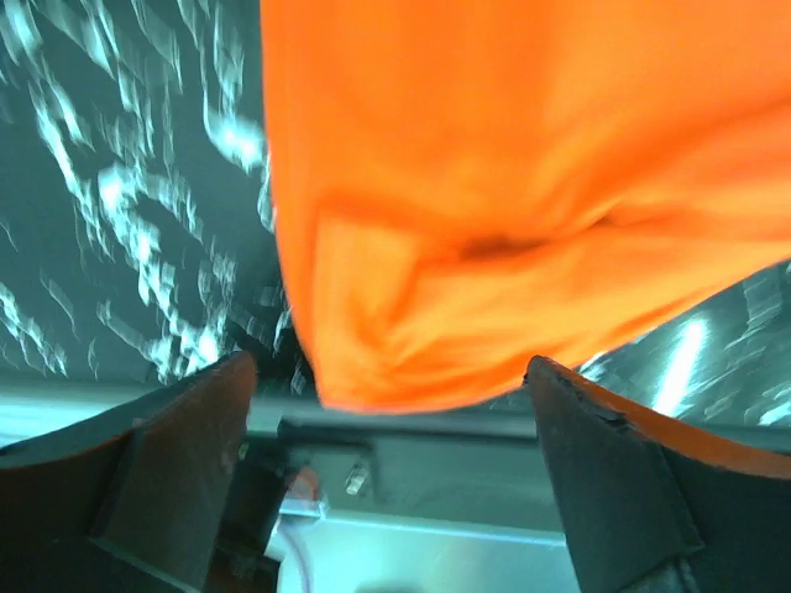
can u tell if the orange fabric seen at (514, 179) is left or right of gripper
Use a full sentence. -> To bring the tool in line with the orange fabric seen at (514, 179), nudge it right.
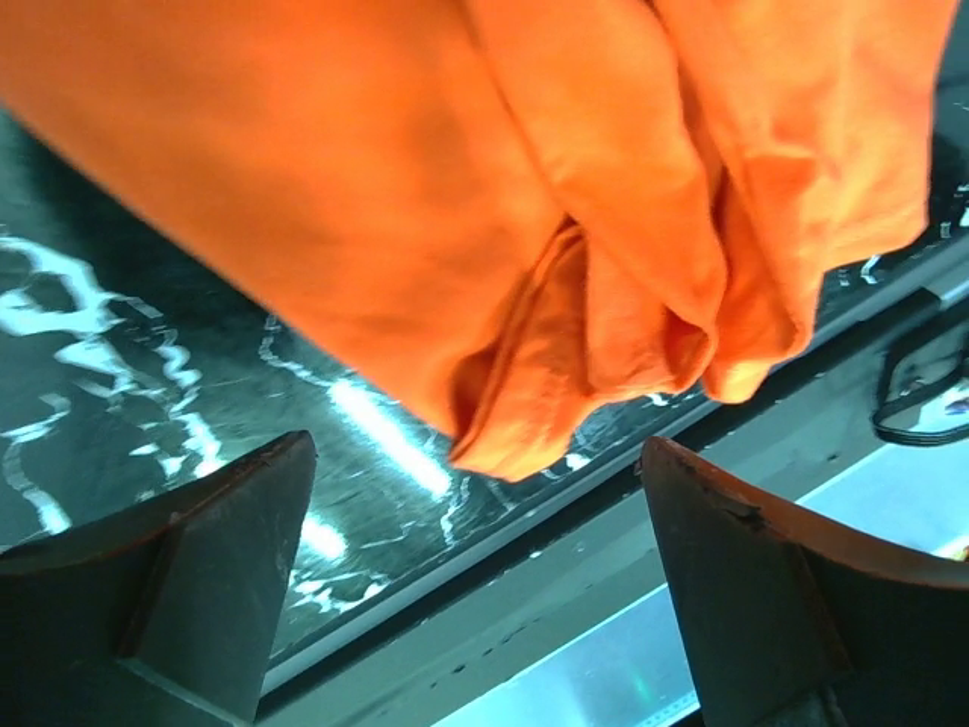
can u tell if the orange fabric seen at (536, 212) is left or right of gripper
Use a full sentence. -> To bring the tool in line with the orange fabric seen at (536, 212), nudge it right.
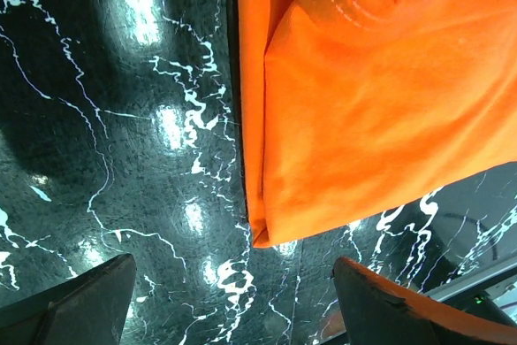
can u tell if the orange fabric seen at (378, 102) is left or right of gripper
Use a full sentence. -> To bring the tool in line with the orange fabric seen at (378, 102), nudge it right.
